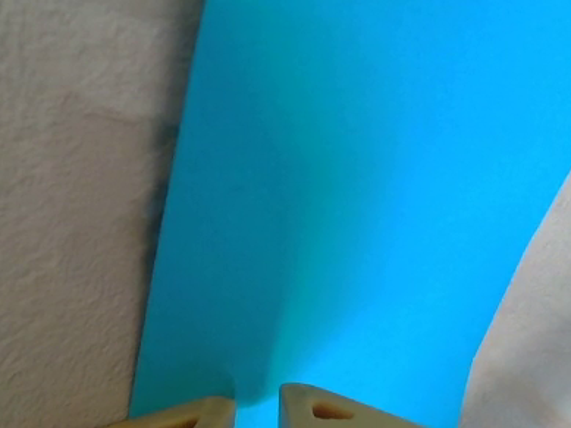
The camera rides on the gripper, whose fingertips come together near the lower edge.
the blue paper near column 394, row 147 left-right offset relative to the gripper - right: 0.024 m
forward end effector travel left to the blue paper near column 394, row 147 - 0.019 m
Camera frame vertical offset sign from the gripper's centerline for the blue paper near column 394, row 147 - up
